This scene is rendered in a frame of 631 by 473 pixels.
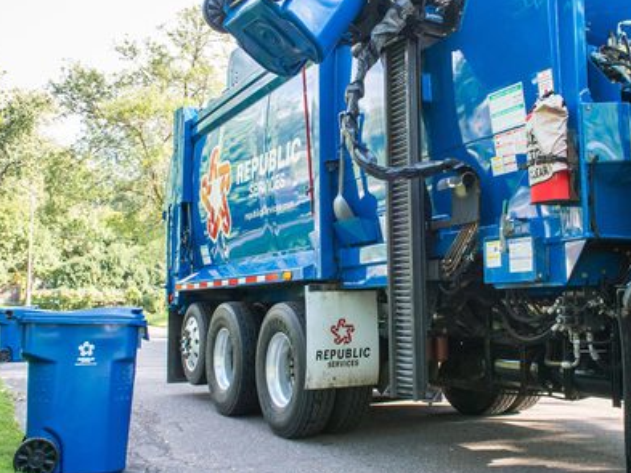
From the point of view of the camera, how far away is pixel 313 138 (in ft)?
21.3

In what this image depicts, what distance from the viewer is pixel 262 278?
709cm

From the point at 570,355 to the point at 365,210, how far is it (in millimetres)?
1932

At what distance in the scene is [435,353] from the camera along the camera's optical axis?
5494 mm

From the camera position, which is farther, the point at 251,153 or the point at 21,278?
the point at 21,278

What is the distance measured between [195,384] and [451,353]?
410 cm

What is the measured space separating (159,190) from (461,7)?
2461cm

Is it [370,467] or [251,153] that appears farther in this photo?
[251,153]

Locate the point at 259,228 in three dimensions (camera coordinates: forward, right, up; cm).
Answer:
(782, -53, 8)

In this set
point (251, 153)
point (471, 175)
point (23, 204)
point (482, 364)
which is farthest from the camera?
point (23, 204)

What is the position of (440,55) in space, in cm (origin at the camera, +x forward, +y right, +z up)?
(501, 78, 113)

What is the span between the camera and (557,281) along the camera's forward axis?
398 cm

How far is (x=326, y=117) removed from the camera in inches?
253

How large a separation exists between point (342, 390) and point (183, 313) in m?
3.74

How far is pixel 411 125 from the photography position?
16.5 feet

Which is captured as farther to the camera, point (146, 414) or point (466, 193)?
point (146, 414)

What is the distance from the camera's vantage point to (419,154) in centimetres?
500

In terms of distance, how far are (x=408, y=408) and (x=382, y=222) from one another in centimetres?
310

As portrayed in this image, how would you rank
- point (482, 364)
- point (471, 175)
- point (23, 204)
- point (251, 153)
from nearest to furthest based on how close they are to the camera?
point (471, 175), point (482, 364), point (251, 153), point (23, 204)

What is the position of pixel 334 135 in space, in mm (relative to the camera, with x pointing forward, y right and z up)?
(6423, 155, 801)

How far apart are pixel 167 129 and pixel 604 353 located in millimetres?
25525

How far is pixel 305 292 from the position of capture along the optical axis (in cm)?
619

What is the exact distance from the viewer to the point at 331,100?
642 centimetres
